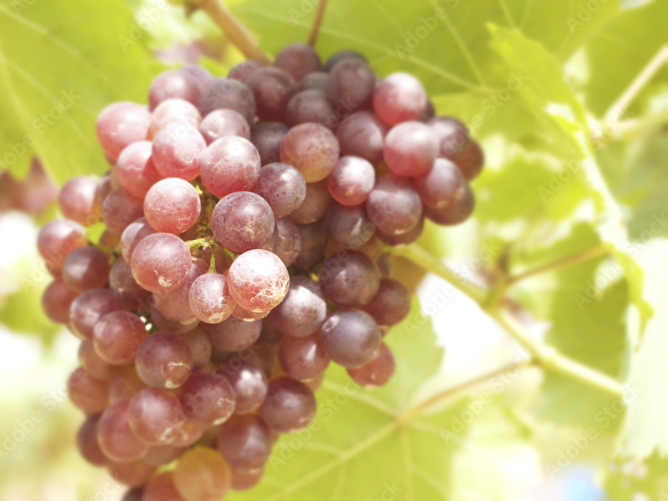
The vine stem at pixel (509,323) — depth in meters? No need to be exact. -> 0.37 m
